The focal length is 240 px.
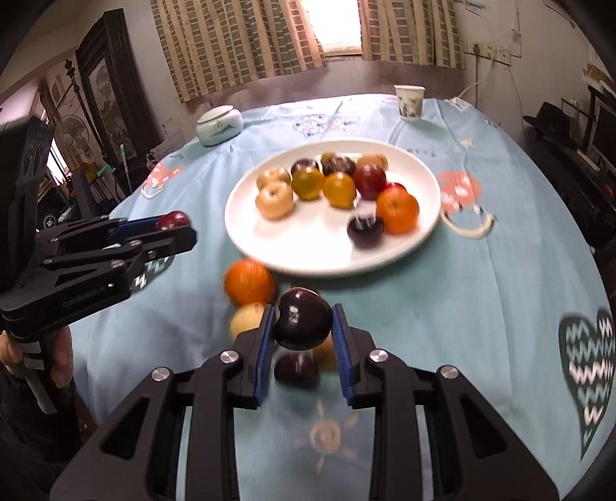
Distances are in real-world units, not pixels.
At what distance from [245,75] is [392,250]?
1185mm

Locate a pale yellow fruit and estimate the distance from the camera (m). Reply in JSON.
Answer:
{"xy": [246, 319], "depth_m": 0.172}

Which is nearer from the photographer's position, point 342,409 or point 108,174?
point 342,409

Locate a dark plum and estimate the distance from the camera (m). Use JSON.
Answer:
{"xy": [296, 369], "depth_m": 0.154}

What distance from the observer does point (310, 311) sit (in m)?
0.111

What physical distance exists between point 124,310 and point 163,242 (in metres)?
0.200

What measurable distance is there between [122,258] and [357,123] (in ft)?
1.697

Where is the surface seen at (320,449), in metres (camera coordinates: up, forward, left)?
(-0.136, 0.122, -0.011)

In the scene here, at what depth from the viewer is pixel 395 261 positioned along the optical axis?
0.713 ft

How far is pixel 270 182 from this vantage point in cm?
29.1

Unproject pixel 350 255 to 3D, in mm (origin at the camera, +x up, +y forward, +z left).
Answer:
(-3, 225, -44)

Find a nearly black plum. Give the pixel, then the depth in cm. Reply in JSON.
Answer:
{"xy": [303, 320], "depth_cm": 10.9}

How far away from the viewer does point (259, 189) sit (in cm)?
30.0

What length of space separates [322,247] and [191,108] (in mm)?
1528

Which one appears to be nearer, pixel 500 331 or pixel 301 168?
pixel 500 331

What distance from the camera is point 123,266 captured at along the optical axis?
0.288 ft

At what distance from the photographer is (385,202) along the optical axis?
0.216 m

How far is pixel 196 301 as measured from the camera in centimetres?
23.1

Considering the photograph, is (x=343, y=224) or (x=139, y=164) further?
(x=139, y=164)

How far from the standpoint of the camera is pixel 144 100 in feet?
3.739
